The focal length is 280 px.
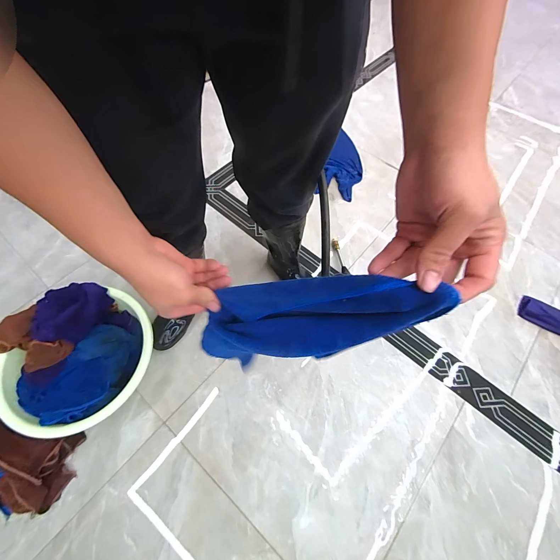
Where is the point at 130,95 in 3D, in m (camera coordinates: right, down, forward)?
(-0.180, -0.223, 0.336)

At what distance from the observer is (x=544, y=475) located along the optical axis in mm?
713

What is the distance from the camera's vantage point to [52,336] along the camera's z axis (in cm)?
66.4

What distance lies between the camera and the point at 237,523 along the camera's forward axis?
653 mm

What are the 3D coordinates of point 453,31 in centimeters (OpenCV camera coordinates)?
(12.8, -18.3, 20.5)

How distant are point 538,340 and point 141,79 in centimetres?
121.1

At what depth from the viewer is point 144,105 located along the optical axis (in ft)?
1.164

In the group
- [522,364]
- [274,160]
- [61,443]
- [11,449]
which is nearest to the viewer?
[274,160]

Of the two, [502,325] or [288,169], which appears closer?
[288,169]

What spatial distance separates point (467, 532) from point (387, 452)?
234 mm

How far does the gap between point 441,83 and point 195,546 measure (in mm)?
906

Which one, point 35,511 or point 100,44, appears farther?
point 35,511

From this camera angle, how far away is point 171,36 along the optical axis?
1.067 feet

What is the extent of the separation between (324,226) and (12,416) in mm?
805

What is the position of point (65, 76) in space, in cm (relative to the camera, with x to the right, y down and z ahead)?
(-21.9, -20.7, 28.5)

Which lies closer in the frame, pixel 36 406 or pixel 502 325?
pixel 36 406

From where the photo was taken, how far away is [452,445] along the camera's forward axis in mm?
742

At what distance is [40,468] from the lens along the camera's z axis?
2.144 feet

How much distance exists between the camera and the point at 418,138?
0.227 metres

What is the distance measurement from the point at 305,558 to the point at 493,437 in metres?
0.571

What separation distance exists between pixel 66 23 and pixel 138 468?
834 millimetres

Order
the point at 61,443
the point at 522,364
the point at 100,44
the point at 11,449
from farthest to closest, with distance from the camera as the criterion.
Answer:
1. the point at 522,364
2. the point at 61,443
3. the point at 11,449
4. the point at 100,44

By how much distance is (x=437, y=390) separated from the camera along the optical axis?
80.8cm
